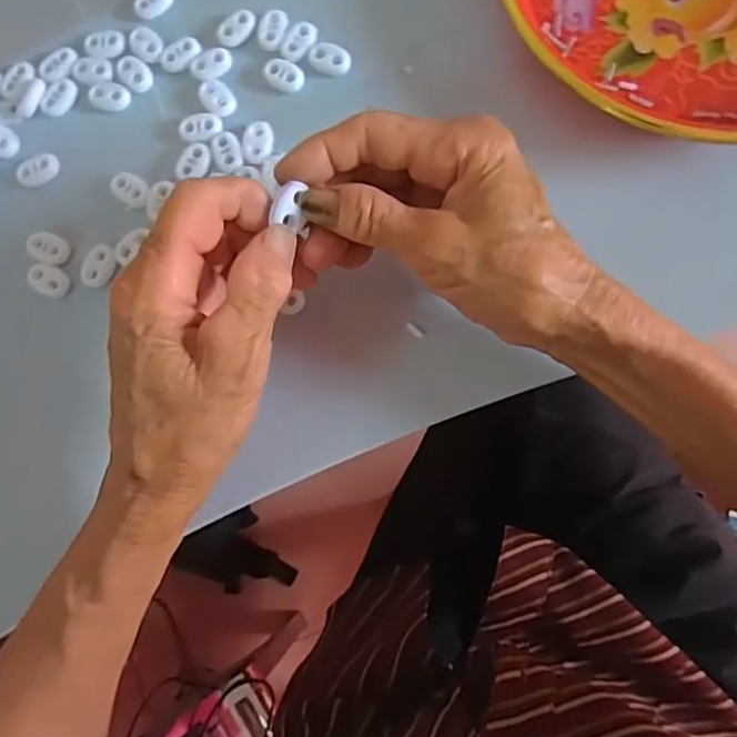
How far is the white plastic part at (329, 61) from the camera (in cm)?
32.8
